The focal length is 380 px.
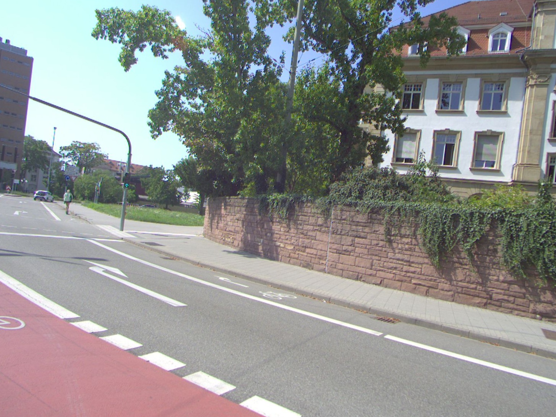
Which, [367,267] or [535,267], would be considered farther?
[367,267]

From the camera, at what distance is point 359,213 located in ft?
39.0

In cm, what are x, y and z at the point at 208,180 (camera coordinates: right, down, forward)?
(-373, -147, 2049)

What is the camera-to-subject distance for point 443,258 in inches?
394

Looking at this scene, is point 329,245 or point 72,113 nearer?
point 329,245

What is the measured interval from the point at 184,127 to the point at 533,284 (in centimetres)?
1751

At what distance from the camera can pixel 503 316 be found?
28.0ft

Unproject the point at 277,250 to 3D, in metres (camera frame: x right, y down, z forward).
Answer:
(0.00, 1.56, 14.60)

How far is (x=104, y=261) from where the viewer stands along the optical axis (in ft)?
32.8

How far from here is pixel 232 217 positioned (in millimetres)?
18111

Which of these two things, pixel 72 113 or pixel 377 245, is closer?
pixel 377 245

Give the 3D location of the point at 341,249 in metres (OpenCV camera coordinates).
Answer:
(2.07, 1.29, 12.24)

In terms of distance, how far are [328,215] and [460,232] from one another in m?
4.33

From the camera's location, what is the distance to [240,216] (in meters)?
17.3

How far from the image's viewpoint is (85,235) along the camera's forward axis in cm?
1615

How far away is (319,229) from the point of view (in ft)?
42.6

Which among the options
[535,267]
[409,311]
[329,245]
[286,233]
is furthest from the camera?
[286,233]

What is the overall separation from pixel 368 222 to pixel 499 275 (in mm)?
3817

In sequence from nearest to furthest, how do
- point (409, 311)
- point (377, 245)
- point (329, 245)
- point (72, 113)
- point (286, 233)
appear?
point (409, 311) → point (377, 245) → point (329, 245) → point (286, 233) → point (72, 113)

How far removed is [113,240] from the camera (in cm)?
1582

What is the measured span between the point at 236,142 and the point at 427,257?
9806mm

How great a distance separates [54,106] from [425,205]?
1686 centimetres

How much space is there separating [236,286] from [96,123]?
14.8 m
